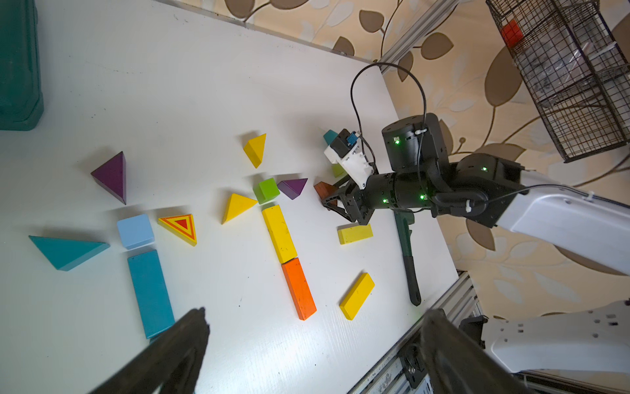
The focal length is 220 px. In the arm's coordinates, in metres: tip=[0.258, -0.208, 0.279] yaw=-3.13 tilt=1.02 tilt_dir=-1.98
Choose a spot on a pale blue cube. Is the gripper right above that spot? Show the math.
Pale blue cube: at (136, 230)
Going straight down, the gripper lands at: (206, 308)
Error right in the image ≈ -0.095 m
Error up in the image ≈ 0.078 m
Image right, in the arm's axes = (cos(yaw), sin(yaw)) = (cos(-3.13), sin(-3.13)) = (-1.000, -0.012)
Image up, in the arm's axes = (-sin(yaw), cos(yaw)) = (0.012, -1.000)
Move = error right * image right + error up * image up = -0.095 * (-1.000, -0.012) + 0.078 * (0.012, -1.000) = (0.096, -0.077) m
Target = tip + move = (0.258, -0.208) + (0.096, -0.077) = (0.354, -0.285) m
Distance to move = sqrt(0.096^2 + (-0.077)^2) = 0.123 m
Lined up (within 0.02 m)? 0.123 >= 0.02, so no
